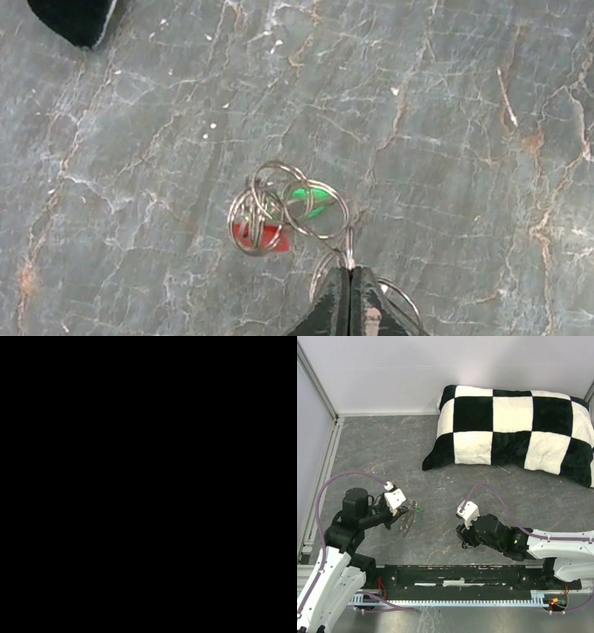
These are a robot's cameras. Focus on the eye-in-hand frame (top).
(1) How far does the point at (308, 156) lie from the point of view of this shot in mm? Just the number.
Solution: 295
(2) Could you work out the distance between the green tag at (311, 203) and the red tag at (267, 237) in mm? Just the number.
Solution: 29
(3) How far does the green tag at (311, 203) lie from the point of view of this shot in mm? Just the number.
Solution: 287
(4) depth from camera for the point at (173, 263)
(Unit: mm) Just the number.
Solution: 296
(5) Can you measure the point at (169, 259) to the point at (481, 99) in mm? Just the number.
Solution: 187
